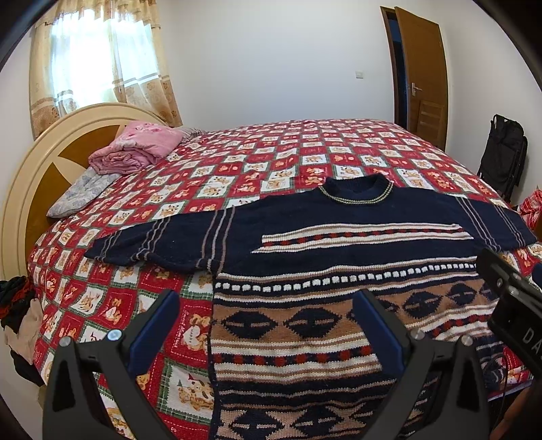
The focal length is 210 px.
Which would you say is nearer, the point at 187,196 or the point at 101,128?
the point at 187,196

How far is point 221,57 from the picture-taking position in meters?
1.615

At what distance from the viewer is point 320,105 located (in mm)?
1920

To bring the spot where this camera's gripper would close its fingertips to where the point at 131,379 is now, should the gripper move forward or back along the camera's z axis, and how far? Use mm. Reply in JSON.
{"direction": "back", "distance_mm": 87}

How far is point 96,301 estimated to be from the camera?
29.0 cm

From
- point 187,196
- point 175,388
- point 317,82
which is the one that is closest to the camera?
point 175,388

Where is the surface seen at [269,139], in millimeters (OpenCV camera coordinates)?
(20, -438, 927)

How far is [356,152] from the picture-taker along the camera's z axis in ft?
2.064

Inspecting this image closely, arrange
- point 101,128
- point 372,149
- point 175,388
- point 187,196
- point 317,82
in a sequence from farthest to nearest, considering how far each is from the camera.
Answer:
point 317,82 > point 101,128 > point 372,149 > point 187,196 > point 175,388

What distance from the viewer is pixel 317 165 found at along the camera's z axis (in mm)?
568

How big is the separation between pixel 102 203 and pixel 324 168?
848 millimetres

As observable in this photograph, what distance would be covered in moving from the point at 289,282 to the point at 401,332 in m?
0.199

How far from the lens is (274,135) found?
1.011 metres

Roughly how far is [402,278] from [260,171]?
0.504 metres

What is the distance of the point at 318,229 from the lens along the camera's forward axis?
1.069 ft

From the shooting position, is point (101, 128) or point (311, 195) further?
point (101, 128)

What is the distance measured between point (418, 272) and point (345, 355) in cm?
15.6

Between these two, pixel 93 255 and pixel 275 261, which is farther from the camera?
pixel 93 255

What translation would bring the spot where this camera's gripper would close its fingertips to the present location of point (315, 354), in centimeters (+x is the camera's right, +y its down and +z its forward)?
(5.5, 9.8, 6.0)

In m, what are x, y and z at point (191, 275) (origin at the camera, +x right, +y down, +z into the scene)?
(-0.115, 0.069, 0.307)

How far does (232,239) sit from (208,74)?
2.264 meters

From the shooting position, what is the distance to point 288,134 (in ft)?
3.227

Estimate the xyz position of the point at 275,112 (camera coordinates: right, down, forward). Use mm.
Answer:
(111, -1283, 1994)

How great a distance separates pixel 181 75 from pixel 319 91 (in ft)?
5.055

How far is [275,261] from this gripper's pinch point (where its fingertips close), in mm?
156

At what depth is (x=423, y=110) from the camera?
59.52 inches

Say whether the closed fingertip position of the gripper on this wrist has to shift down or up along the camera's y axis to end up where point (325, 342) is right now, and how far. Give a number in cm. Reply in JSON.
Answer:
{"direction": "down", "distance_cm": 8.7}
